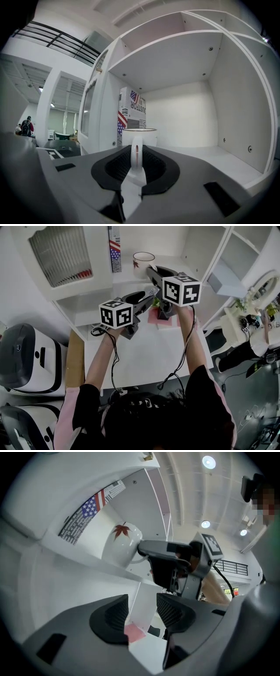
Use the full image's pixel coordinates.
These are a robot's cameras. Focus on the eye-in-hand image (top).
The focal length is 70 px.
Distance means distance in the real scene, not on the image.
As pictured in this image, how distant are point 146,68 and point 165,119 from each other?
244 mm

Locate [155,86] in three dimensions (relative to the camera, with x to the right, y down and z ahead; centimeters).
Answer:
(8.4, -13.3, 33.0)

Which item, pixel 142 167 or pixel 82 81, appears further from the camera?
pixel 82 81

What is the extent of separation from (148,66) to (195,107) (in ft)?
0.873

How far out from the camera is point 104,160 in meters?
0.057

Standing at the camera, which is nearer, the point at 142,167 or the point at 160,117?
the point at 142,167

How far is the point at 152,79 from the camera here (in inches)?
10.74

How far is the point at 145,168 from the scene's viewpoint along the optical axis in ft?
0.267

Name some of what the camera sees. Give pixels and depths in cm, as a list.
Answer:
- flag-print box (131, 107): 27.0 cm

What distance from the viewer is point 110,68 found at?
0.216 m

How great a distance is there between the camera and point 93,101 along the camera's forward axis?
20.6 cm

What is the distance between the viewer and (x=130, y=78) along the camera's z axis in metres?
0.270

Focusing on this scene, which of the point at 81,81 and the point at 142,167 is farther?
the point at 81,81

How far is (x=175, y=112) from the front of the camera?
29.3cm

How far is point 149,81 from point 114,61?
18.6 centimetres

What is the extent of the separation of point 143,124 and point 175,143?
0.176m

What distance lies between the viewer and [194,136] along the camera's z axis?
0.231 meters

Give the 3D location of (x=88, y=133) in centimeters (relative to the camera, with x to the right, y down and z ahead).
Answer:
(-18.4, 7.7, 19.6)
